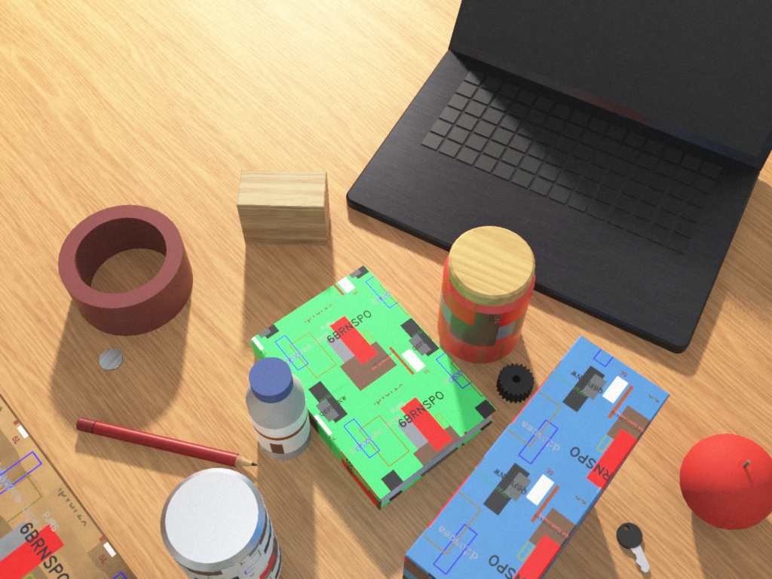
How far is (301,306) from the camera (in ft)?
2.46

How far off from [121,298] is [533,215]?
369 millimetres

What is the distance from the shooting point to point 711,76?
2.722 ft

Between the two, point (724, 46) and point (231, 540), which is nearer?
point (231, 540)

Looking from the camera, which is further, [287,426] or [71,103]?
[71,103]

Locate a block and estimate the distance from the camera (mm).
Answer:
[284, 207], 763 mm

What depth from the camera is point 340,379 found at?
71.6 centimetres

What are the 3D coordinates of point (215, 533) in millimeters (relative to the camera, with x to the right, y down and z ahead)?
(-106, 152, 555)

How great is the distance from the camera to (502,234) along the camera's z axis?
0.69 m

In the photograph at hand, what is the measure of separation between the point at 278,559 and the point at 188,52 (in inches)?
21.54

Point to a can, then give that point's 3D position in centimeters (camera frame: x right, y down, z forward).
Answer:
(220,528), at (-10.3, 14.9, 55.7)

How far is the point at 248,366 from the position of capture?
2.459 ft

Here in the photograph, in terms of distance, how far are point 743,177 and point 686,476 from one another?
1.064 ft

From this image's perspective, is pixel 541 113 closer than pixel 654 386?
No

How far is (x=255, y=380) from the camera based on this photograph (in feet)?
2.04

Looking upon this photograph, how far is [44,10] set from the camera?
38.06 inches

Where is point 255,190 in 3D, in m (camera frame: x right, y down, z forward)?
(-0.112, -0.085, 0.770)

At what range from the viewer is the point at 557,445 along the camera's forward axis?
0.49 m

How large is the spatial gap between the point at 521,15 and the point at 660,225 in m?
0.25
